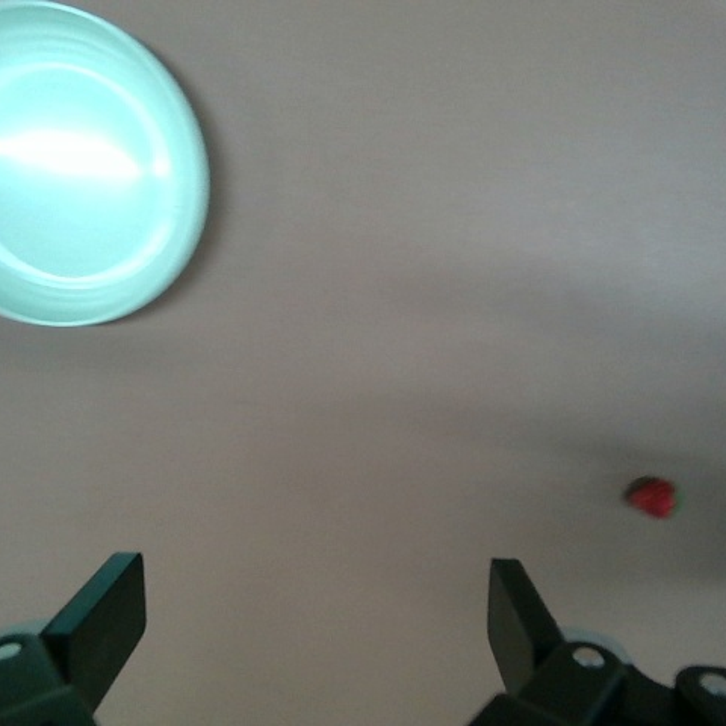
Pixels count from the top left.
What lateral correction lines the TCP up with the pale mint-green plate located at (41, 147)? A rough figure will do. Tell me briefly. Maybe 198 millimetres to the left.
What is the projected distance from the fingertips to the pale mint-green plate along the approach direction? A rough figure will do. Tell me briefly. 240 millimetres in the pointing direction.
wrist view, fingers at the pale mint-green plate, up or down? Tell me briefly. Go up to aim at the pale mint-green plate.
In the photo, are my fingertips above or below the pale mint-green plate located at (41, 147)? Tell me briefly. The fingertips appear below the pale mint-green plate located at (41, 147) in the photo.
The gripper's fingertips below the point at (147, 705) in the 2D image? No.
